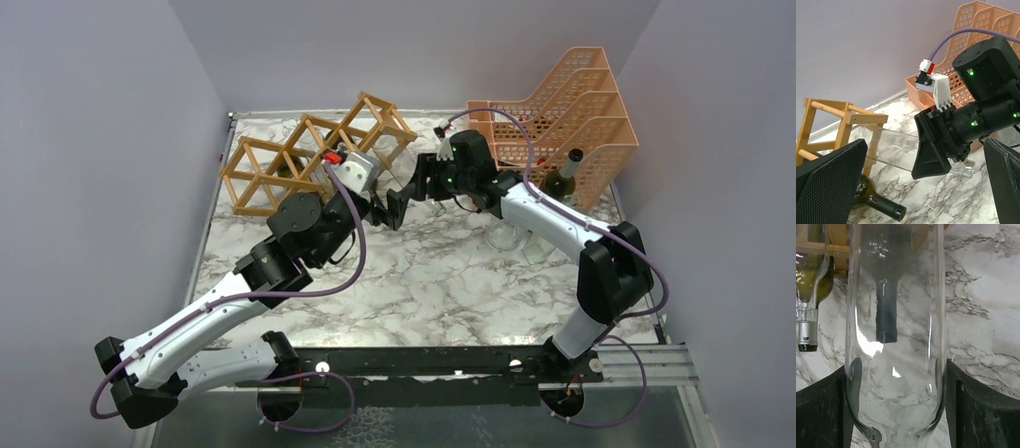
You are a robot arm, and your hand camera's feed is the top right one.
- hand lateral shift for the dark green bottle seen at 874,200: left: 4.5 in
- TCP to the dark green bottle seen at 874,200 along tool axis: 2.3 in
